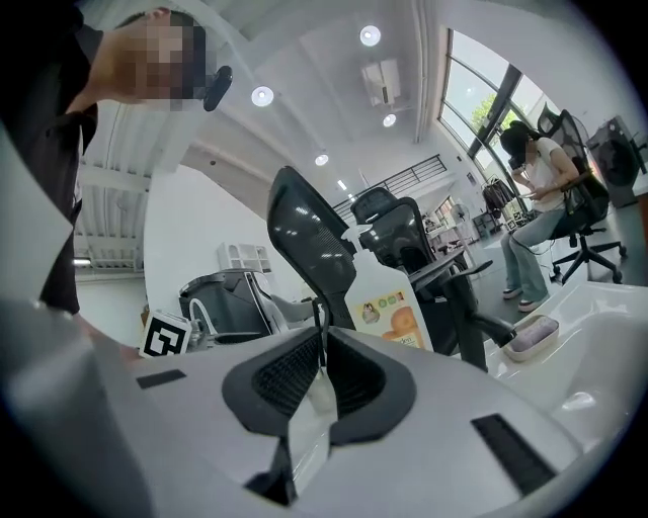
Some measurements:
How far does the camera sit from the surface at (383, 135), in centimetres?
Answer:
It's 505.8 cm away.
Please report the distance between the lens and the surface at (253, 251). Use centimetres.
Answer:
I'd say 278.7 cm.
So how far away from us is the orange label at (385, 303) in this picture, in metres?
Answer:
Maybe 0.187 m.
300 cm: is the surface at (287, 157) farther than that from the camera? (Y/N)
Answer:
Y
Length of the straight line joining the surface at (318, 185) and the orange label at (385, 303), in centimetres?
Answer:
Around 716.7 cm, point to point.
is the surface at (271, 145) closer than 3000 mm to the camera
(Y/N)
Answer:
N
